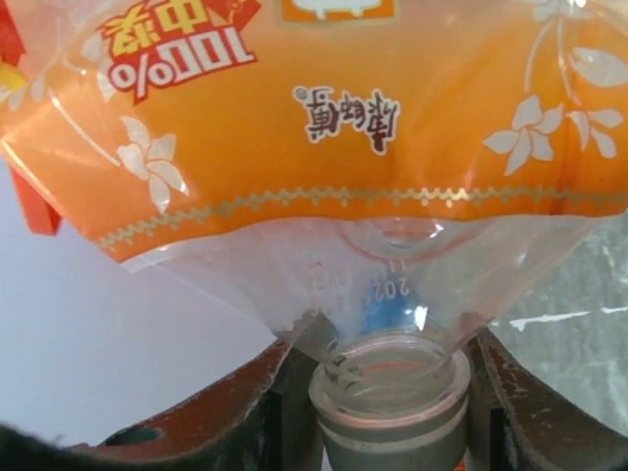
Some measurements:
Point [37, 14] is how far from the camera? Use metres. 0.093 metres.
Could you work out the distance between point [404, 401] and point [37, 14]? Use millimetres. 82 millimetres.
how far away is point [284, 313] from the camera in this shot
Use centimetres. 10.2 centimetres.
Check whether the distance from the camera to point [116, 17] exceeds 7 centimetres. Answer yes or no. Yes.
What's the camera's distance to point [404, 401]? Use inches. 4.1 inches.
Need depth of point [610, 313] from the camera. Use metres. 0.374 metres.
